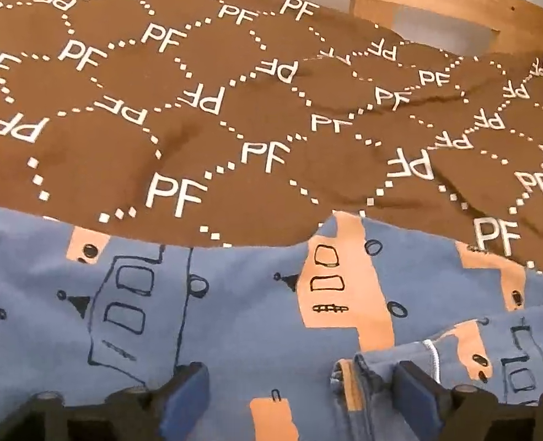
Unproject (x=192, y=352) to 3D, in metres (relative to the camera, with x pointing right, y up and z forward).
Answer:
(-0.033, -0.053, 0.159)

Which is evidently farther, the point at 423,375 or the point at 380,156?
the point at 380,156

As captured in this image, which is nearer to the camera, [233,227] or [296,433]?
[296,433]

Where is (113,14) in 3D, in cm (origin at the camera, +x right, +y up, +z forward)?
(-13.4, 17.6, 29.5)

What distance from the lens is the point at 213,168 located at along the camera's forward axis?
0.247 metres

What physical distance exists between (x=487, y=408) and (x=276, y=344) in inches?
4.08

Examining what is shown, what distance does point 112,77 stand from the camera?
0.268 metres

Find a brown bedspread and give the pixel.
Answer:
(130, 111)

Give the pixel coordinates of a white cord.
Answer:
(435, 359)

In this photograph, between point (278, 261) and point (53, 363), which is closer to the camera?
point (53, 363)

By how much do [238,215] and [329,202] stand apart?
0.061 metres

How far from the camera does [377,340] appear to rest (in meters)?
0.173

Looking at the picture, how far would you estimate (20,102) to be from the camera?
198mm

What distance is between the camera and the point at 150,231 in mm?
202

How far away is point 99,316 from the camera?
5.87 inches

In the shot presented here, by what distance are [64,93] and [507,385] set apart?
11.54 inches

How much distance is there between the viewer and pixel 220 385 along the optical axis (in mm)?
153

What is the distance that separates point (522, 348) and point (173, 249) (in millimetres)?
177

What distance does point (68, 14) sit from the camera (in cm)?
27.3
